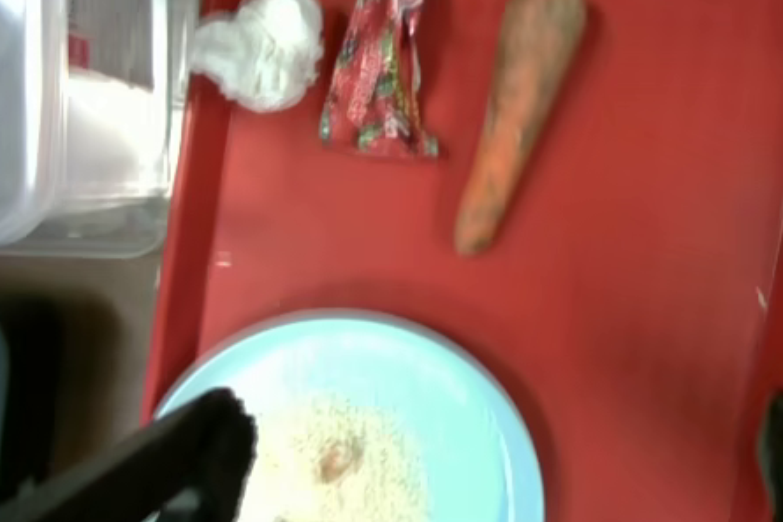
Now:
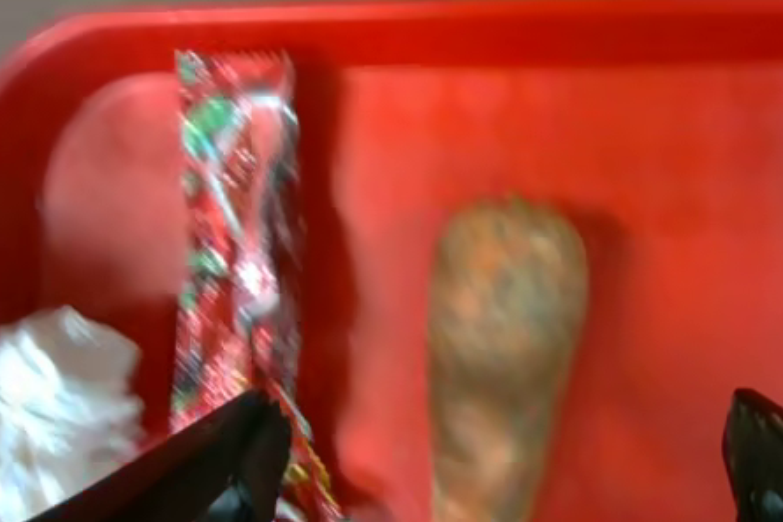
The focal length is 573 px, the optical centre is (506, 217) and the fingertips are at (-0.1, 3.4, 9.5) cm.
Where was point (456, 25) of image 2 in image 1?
out of view
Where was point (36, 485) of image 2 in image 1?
[277, 72]
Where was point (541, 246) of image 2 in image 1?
out of view
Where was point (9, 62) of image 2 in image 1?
out of view
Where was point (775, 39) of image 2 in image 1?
out of view
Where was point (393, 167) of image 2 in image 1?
out of view
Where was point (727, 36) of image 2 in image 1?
out of view
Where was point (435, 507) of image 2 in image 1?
[486, 129]
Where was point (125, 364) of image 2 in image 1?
[320, 27]
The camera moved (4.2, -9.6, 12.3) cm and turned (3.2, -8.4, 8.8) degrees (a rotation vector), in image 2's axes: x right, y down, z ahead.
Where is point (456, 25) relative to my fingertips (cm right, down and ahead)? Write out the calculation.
Same point in image 1: out of view, so can't triangulate
Depth by eye ≈ 14.5 cm
Right of the camera = (x - centre x) · depth / focal length = (456 - 506) · 14.5 / 573 = -1.3 cm
Down from the camera = (y - centre y) · depth / focal length = (25 - 217) · 14.5 / 573 = -4.9 cm
Offset = (right, down, depth) - fingertips = (-1.3, -4.9, 14.5) - (-0.1, 3.4, 9.5) = (-1.2, -8.3, 5.0) cm
Between the fingers? no
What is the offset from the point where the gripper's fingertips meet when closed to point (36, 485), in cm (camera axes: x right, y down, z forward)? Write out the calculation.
Same point in image 1: (277, 72)
Lens distortion: small
Without the rotation = (277, 72) rotated by (-3.2, 8.4, -8.8) degrees = (356, 140)
Parallax in y = 140 - 485 = -345 px
Pixels from centre = 140 - 217 = -77 px
Depth = (focal length · move down - pixels from centre · move ahead) / parallax = (573 · (-9.6) - (-77) · 12.3) / (-345) = (-5500.8 - (-947.1)) / (-345) = -4553.7 / (-345) = 13.2 cm
Right of the camera ≈ -11.0 cm
Down from the camera ≈ 6.3 cm
Offset = (right, down, depth) - fingertips = (-11.0, 6.3, 13.2) - (-0.1, 3.4, 9.5) = (-10.9, 2.9, 3.7) cm
Between the fingers? no
